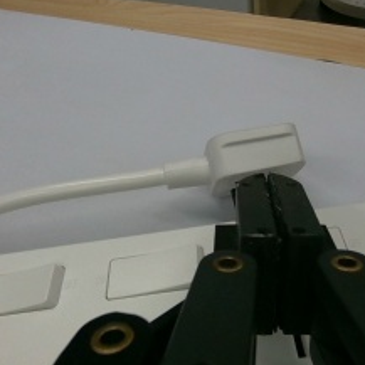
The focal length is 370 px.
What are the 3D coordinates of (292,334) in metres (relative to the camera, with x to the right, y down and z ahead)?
(0.023, 0.032, 0.075)

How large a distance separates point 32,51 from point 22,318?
24.0 cm

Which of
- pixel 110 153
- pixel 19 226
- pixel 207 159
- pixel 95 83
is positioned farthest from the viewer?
pixel 95 83

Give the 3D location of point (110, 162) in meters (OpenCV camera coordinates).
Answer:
(-0.035, -0.010, 0.190)

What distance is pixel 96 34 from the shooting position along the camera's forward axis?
30.0 centimetres

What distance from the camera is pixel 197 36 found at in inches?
12.58

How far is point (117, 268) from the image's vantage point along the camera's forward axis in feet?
0.379

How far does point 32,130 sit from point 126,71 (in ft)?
0.237

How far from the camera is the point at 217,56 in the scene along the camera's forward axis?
248mm

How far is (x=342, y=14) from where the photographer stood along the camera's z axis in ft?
5.122

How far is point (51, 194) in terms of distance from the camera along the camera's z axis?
0.470ft

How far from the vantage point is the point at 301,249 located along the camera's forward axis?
7.2 cm

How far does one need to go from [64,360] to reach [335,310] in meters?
0.042

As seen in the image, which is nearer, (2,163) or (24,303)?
(24,303)

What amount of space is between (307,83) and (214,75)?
0.059 meters

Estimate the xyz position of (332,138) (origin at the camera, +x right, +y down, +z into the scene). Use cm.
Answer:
(7.5, -2.2, 17.5)

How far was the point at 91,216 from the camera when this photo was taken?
0.546 feet

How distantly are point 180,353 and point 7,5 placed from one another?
0.478 meters

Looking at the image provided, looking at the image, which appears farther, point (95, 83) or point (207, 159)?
point (95, 83)

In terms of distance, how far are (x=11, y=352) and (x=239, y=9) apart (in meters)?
1.408

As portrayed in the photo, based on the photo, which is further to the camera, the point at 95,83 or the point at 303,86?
the point at 95,83

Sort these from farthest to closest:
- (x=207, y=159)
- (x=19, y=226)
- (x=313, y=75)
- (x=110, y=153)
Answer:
(x=313, y=75)
(x=110, y=153)
(x=19, y=226)
(x=207, y=159)

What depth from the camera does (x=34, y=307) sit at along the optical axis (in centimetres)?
11.1
